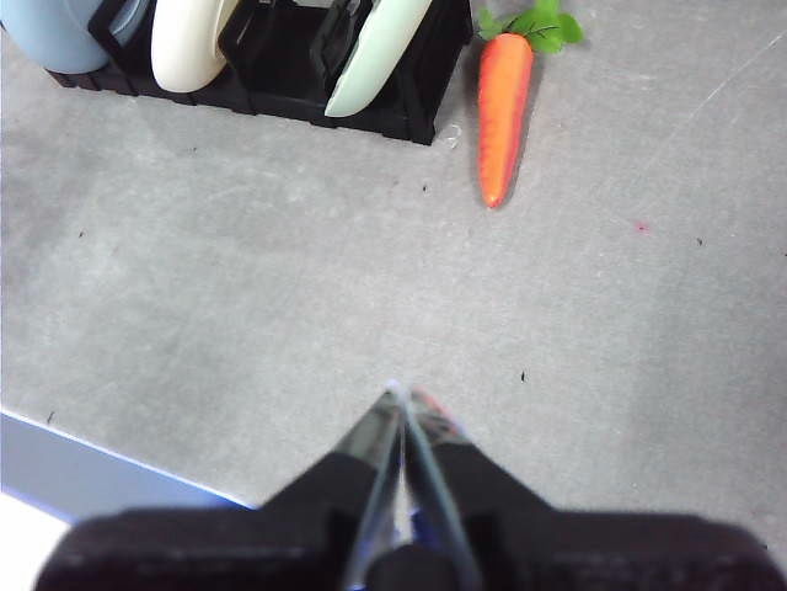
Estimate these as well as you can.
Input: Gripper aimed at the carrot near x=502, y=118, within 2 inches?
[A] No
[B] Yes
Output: A
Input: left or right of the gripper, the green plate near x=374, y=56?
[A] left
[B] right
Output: A
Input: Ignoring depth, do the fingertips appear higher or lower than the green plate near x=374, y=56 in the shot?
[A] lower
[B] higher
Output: A
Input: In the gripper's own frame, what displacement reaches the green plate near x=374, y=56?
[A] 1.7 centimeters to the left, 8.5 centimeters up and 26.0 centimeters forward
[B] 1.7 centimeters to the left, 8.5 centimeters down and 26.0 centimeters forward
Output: A
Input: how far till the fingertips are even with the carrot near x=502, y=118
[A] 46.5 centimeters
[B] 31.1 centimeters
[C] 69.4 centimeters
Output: B
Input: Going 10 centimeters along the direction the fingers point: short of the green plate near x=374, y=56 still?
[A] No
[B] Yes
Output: B
